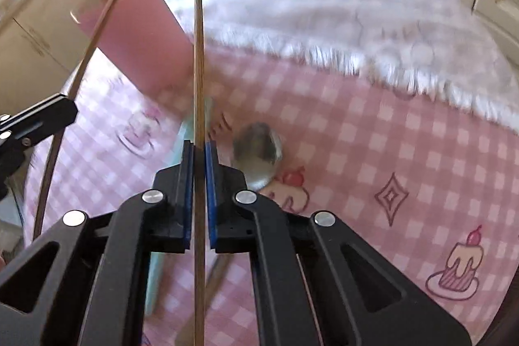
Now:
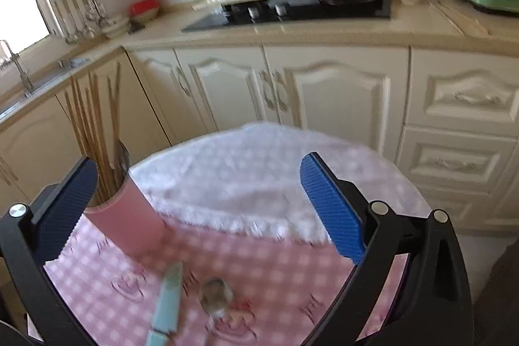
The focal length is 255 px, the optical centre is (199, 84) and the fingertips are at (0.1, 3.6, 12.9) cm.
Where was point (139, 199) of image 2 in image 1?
[160, 5]
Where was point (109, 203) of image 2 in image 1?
out of view
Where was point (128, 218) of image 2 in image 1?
[142, 33]
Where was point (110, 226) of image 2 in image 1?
[118, 45]
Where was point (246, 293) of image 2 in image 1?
[300, 156]
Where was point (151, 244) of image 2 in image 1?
[173, 75]
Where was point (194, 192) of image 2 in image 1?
[235, 8]
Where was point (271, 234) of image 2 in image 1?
[339, 66]
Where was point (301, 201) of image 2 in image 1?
[380, 29]
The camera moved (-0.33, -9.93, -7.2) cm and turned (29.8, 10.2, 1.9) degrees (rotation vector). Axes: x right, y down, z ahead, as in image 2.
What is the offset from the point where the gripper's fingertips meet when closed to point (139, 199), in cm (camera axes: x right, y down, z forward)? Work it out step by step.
Match in image 1: (160, 5)
Lens distortion: too large to triangulate
Depth by eye ≈ 28.6 cm
Right of the camera ≈ -7.5 cm
Down from the camera ≈ 14.3 cm
From the fingertips = (right, down, depth) - fingertips = (-7.5, 14.3, 28.6) - (0.1, 3.6, 12.9) = (-7.6, 10.7, 15.7) cm
Between the fingers? no
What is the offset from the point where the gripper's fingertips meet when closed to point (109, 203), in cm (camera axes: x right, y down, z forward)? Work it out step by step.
Match in image 1: out of view, so can't triangulate
Depth by eye ≈ 24.8 cm
Right of the camera ≈ -10.0 cm
Down from the camera ≈ 13.2 cm
From the fingertips = (right, down, depth) - fingertips = (-10.0, 13.2, 24.8) - (0.1, 3.6, 12.9) = (-10.1, 9.6, 11.9) cm
Between the fingers? no
